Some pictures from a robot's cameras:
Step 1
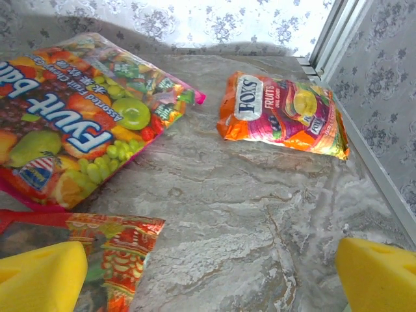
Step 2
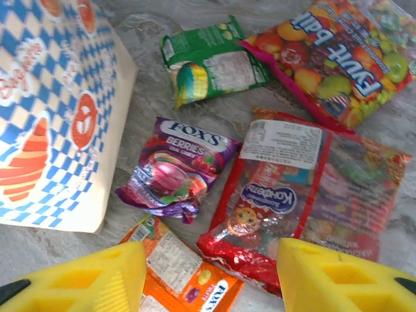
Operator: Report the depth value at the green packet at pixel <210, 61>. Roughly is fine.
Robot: 387 millimeters
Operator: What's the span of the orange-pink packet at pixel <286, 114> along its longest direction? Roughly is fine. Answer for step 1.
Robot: 159 millimeters
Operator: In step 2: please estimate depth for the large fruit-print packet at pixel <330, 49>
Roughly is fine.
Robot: 351 millimeters
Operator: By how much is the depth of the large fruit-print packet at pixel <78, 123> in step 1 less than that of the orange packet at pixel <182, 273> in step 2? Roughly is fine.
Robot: 53 millimeters
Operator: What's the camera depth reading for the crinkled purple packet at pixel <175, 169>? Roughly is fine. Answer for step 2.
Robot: 329 millimeters
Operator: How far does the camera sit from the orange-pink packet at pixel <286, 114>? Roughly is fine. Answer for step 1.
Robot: 313 millimeters
